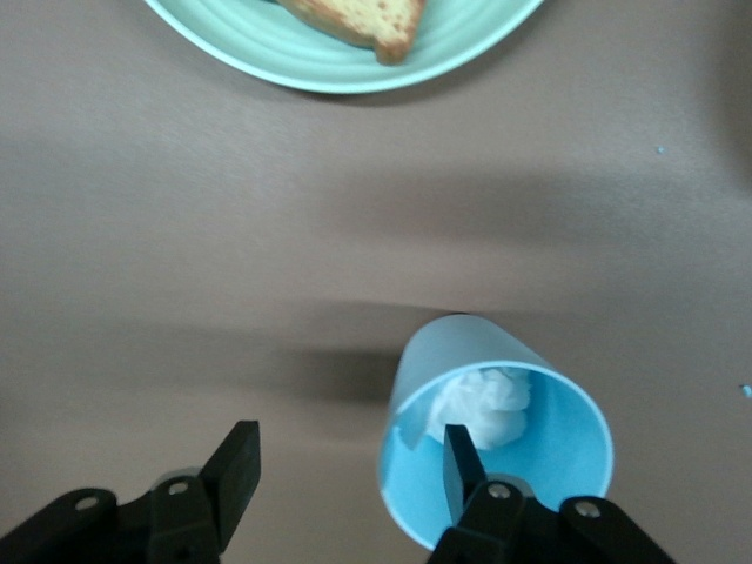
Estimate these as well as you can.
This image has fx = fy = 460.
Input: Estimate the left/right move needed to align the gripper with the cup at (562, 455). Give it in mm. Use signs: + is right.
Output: 80
